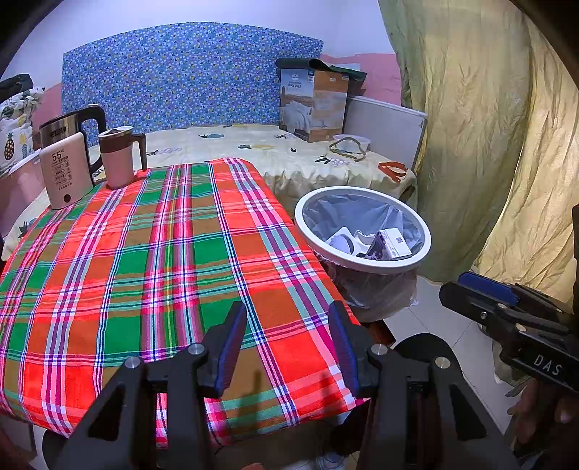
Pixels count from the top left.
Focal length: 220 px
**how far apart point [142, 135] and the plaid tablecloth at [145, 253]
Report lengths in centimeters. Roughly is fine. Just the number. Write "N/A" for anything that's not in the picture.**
31

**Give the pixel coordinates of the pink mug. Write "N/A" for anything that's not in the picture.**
[119, 156]

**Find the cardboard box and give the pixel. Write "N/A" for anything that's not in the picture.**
[313, 103]

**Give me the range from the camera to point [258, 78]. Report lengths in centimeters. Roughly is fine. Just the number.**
124

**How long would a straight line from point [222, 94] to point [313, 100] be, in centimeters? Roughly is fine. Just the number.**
63

